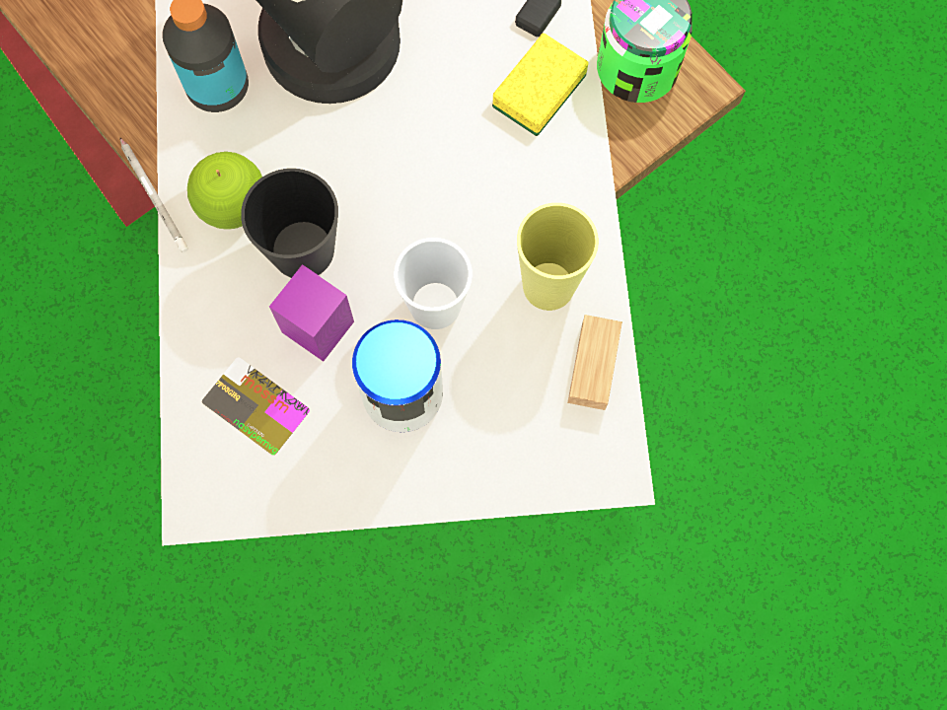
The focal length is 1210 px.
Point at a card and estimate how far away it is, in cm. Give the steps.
Pixel: (255, 405)
Edge pixels: (219, 378), (292, 432)
Apparent size = √((292 - 219)² + (432 - 378)²) = 91 px
Actual size ≈ 8.5 cm
Depth = focal length × actual size / apparent size = 1210 × 8.5 / 91 = 113.0 cm
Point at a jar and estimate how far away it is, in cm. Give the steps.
Pixel: (643, 47)
Edge pixels: (599, 51), (685, 51)
Apparent size = 685 - 599 = 86 px
Actual size ≈ 8.1 cm
Depth = focal length × actual size / apparent size = 1210 × 8.1 / 86 = 114.0 cm
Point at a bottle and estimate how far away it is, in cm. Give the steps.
Pixel: (205, 55)
Edge pixels: (173, 64), (236, 42)
Apparent size = √((236 - 173)² + (64 - 42)²) = 67 px
Actual size ≈ 6.1 cm
Depth = focal length × actual size / apparent size = 1210 × 6.1 / 67 = 110.2 cm
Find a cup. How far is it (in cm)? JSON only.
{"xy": [433, 281], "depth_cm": 113.1}
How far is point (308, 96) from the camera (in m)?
1.18
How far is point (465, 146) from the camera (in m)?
1.18
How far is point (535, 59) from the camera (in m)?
1.18
